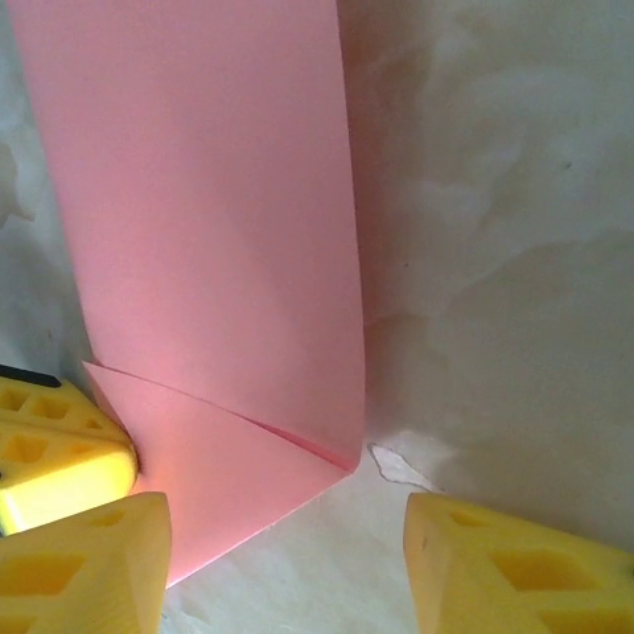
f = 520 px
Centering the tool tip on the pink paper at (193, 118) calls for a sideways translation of 1.9 cm left.
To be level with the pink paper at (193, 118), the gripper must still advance 4.5 cm.
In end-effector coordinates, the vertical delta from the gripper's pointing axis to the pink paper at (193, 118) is 6.4 cm up.
